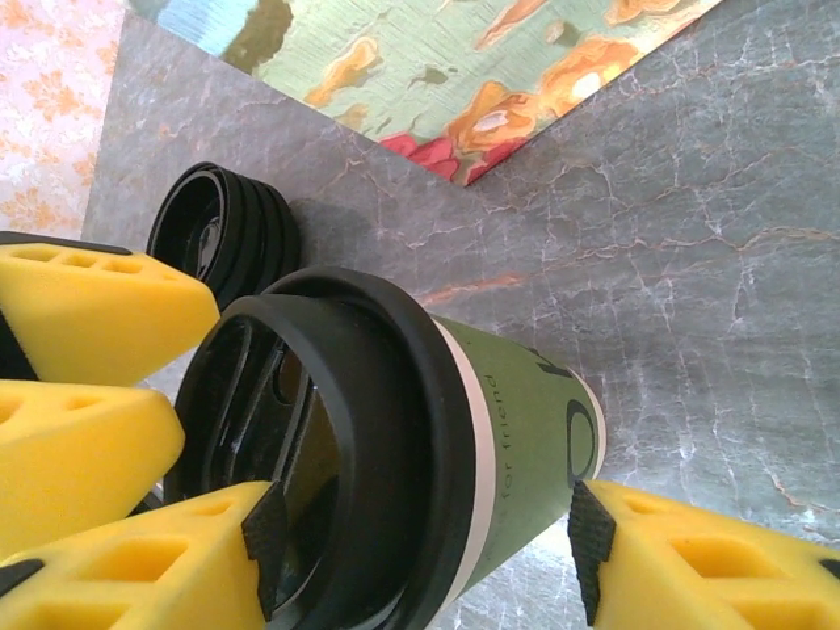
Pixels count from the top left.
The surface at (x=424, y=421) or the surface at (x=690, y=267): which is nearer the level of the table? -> the surface at (x=690, y=267)
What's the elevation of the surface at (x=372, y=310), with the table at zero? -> ~10.7 centimeters
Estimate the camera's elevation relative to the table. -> ~19.0 centimeters
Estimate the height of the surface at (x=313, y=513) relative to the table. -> ~11.7 centimeters
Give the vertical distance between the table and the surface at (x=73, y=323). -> ~14.0 centimeters
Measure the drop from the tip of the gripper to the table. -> ~11.4 centimeters
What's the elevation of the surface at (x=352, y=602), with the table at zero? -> ~12.1 centimeters
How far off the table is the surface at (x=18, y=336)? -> ~15.0 centimeters
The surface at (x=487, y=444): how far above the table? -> ~9.5 centimeters
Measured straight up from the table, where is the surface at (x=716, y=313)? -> ~0.0 centimeters
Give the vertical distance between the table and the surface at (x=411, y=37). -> ~8.4 centimeters
